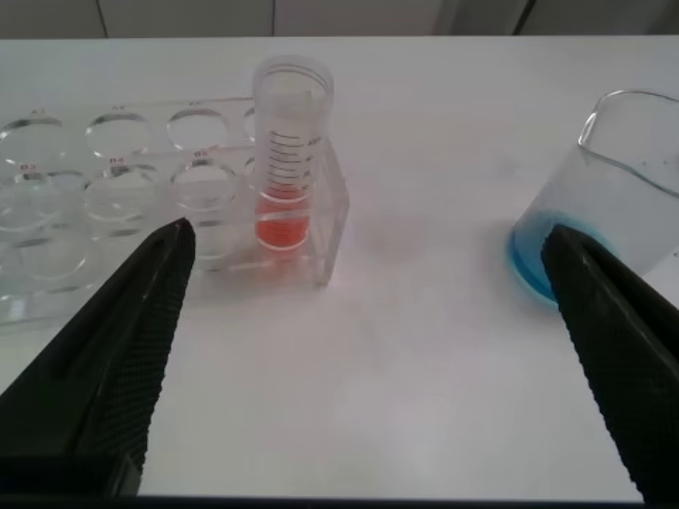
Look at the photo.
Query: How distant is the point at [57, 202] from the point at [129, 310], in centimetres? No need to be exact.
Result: 14 cm.
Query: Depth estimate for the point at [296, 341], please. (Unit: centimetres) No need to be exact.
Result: 24 cm.
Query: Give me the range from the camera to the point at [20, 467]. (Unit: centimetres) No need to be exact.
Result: 6 cm.
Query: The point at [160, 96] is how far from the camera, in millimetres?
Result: 326 mm.
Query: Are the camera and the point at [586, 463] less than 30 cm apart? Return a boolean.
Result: True
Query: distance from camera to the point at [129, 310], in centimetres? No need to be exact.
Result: 9 cm.
